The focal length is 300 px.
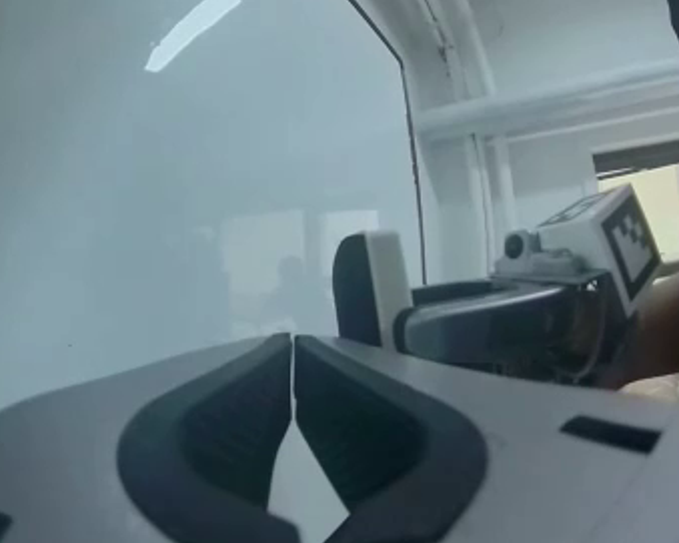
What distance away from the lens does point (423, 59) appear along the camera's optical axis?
204.3cm

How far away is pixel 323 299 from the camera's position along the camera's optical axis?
0.360m

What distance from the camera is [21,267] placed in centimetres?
11.1

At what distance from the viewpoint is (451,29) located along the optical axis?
173.4 centimetres

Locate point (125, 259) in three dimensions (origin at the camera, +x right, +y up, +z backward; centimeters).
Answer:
(-13.4, 0.1, -16.4)

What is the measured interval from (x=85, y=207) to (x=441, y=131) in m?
2.142

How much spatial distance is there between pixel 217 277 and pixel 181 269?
0.033 metres

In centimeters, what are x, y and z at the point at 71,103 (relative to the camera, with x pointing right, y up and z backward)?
(-15.8, 9.0, -11.6)

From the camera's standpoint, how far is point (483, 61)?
156.0 centimetres

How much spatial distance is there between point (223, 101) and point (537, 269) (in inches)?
10.83

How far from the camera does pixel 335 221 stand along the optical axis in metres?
0.377

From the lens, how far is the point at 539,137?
192.9cm

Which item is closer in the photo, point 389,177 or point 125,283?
point 125,283

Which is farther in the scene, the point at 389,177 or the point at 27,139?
the point at 389,177

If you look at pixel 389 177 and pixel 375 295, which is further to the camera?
pixel 389 177

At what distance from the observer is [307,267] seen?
12.98 inches

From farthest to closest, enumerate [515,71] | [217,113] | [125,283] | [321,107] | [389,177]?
[515,71] > [389,177] > [321,107] > [217,113] > [125,283]

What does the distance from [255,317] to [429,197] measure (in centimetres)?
206.3

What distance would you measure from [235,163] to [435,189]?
2296 millimetres

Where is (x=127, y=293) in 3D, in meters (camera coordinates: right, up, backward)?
(-0.132, -0.021, -0.167)

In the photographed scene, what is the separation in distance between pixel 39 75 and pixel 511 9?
289.8 centimetres

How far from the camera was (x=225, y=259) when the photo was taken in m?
0.234

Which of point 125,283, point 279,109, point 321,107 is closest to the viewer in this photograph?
point 125,283
